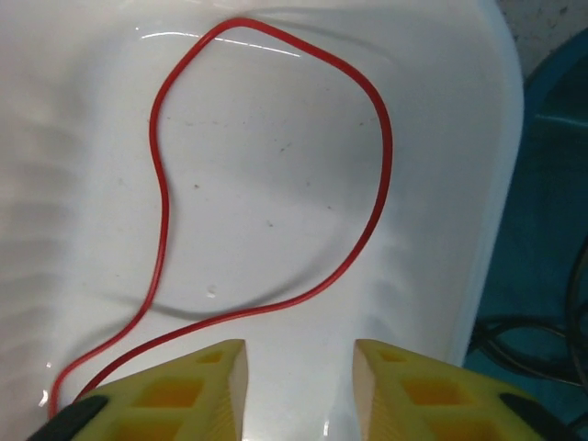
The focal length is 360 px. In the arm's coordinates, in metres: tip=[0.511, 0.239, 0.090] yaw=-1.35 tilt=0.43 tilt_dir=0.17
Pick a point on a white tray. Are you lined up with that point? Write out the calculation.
White tray: pixel (268, 129)
Spot straight below the gripper: (296, 299)
Gap right in the image: about -0.011 m
Gap up in the image: about 0.074 m
Image right, in the arm's axes = (cos(yaw), sin(yaw)) = (cos(-1.35), sin(-1.35)) = (0.219, -0.976)
Image up, in the arm's axes = (-sin(yaw), cos(yaw)) = (0.976, 0.219)
Move = gap right * image right + gap up * image up = -0.011 * (0.219, -0.976) + 0.074 * (0.976, 0.219) = (0.070, 0.027) m
New position = tip + move = (0.511, 0.239) + (0.070, 0.027) = (0.581, 0.266) m
Distance to move = sqrt(0.070^2 + 0.027^2) = 0.075 m
Lined up (within 0.02 m)? 0.075 >= 0.02, so no
